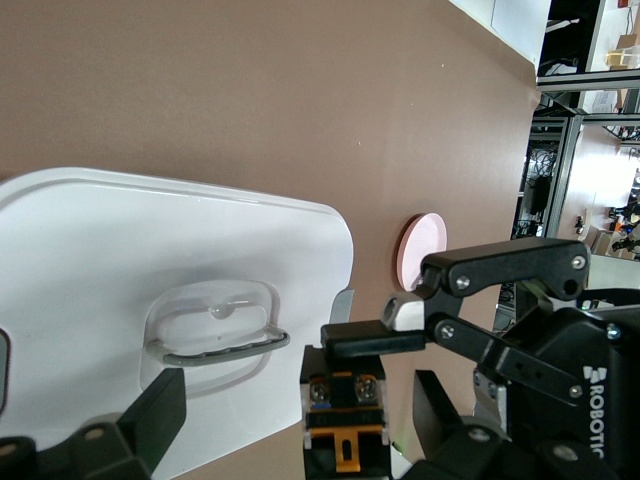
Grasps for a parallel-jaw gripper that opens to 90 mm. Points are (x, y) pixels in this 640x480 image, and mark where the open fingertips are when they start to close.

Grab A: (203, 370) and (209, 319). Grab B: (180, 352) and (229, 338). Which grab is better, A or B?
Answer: A

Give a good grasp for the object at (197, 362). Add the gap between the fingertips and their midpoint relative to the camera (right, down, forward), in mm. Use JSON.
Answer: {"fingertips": [[202, 372], [231, 313]], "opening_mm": 50, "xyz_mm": [-84, 78, 306]}

